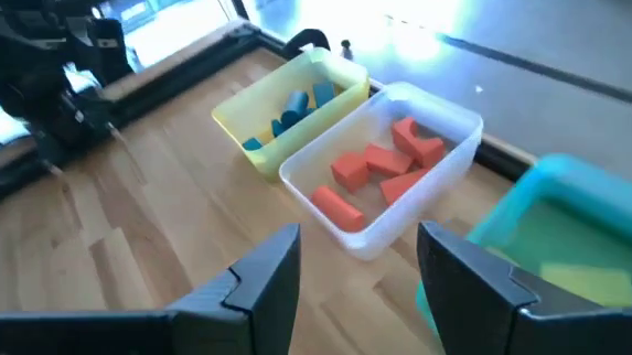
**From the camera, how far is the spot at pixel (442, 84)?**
6.1 ft

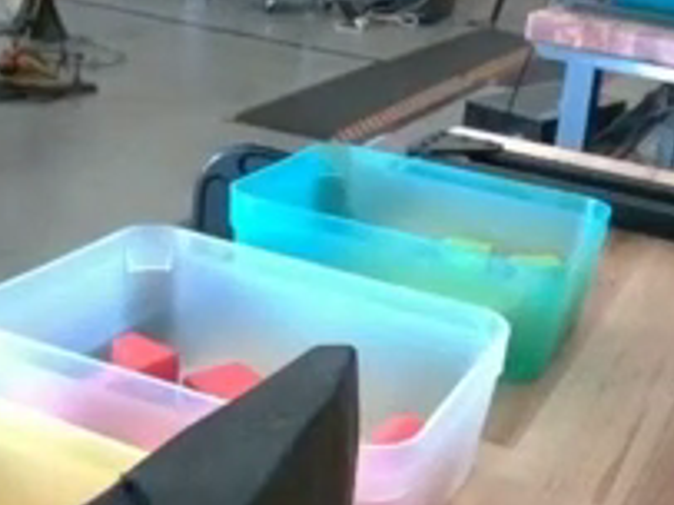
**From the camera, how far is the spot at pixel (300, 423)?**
0.3 ft

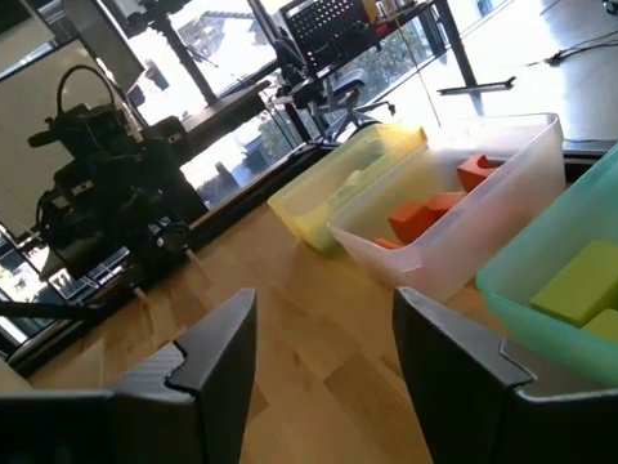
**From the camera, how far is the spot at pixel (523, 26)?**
12.2 ft

